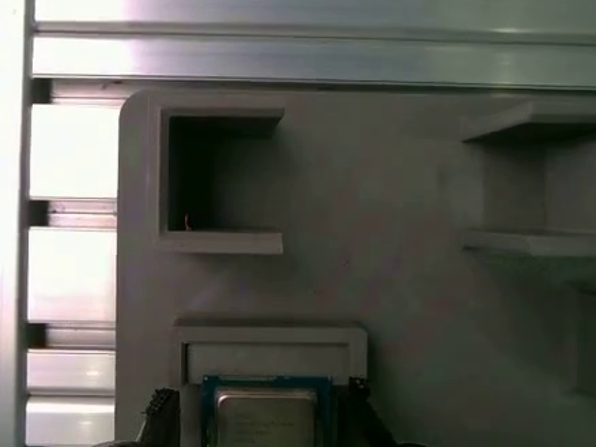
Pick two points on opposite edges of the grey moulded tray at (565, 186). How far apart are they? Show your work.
Actual size ≈ 3.8 cm
Opposite edges: (561, 101), (561, 255)
Size in the image = 255 - 101 = 154 px
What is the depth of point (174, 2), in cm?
17.8
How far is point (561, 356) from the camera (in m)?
0.169
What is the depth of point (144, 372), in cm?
16.8
